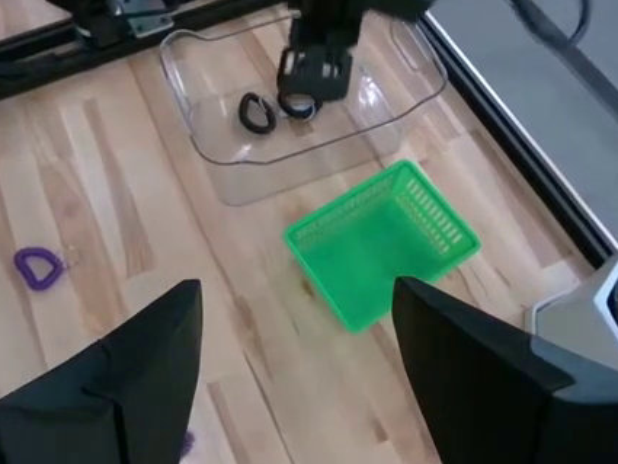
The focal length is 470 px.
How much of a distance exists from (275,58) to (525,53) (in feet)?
5.03

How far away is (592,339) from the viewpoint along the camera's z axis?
365 millimetres

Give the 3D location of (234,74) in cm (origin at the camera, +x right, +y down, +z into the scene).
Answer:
(-9.3, -19.6, 57.9)

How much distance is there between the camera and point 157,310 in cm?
8.5

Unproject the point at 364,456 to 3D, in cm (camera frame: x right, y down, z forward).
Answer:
(4.8, 19.8, 42.7)

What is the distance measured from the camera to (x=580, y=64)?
180.3 cm

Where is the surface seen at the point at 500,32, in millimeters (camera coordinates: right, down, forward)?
(717, -751, 1836)

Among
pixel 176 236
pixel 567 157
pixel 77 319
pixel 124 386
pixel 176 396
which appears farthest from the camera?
pixel 567 157

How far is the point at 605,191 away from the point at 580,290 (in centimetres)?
138.0

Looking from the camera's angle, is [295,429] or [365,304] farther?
[365,304]

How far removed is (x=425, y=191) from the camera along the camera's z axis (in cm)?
48.0

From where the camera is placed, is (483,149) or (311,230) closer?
(311,230)

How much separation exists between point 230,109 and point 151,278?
22.3cm

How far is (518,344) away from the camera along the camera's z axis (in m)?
0.08

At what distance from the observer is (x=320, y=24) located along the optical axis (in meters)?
0.38

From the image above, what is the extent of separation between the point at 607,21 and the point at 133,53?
1.98 m

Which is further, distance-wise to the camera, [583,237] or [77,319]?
[583,237]

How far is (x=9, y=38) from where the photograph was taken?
1.808 ft

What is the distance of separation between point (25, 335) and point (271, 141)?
12.94 inches

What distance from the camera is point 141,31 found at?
22.24 inches

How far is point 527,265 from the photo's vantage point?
0.51 metres

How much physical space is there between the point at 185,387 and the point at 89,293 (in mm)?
422

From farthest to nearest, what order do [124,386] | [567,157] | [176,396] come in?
[567,157], [176,396], [124,386]
